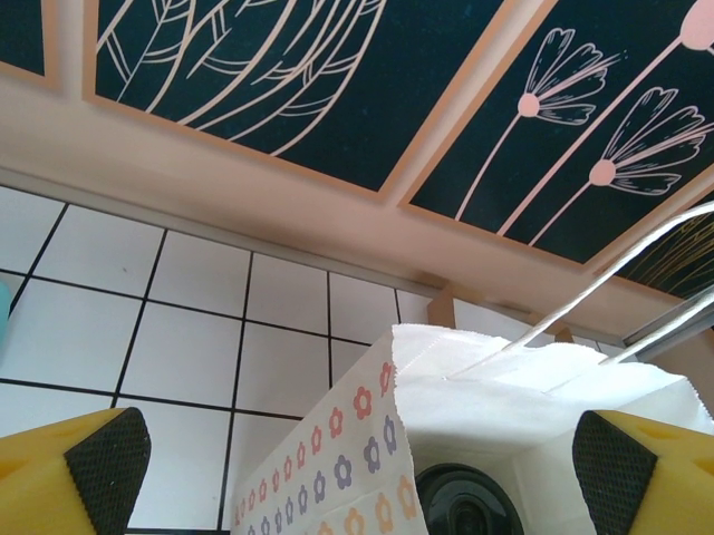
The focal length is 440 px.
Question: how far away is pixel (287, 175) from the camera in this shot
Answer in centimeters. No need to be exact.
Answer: 50

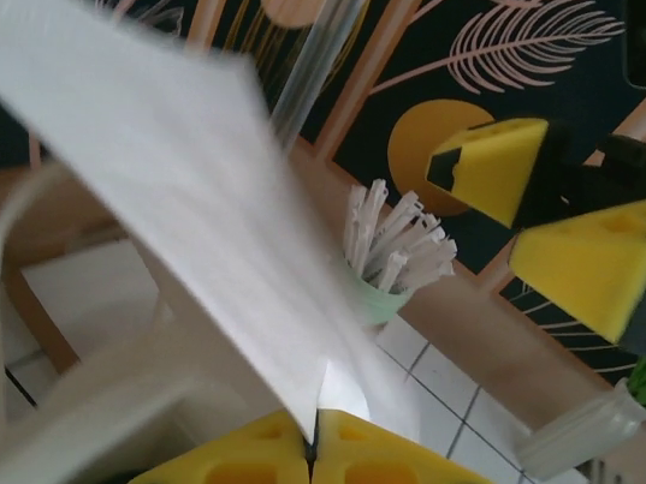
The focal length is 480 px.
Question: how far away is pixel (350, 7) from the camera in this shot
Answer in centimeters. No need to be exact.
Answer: 72

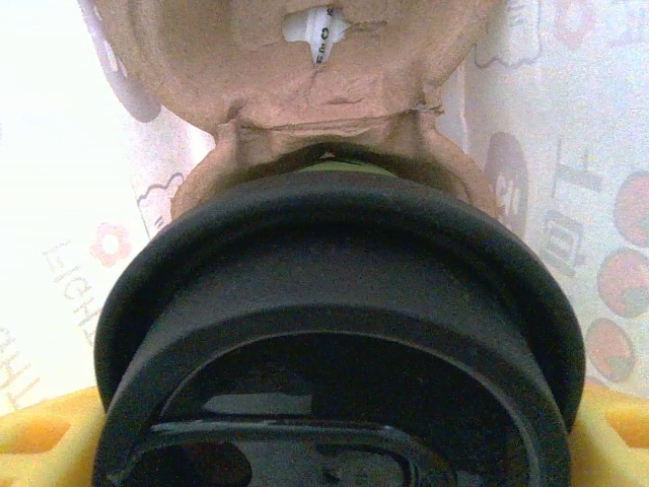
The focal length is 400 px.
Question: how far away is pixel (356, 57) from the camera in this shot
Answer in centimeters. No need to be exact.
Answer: 13

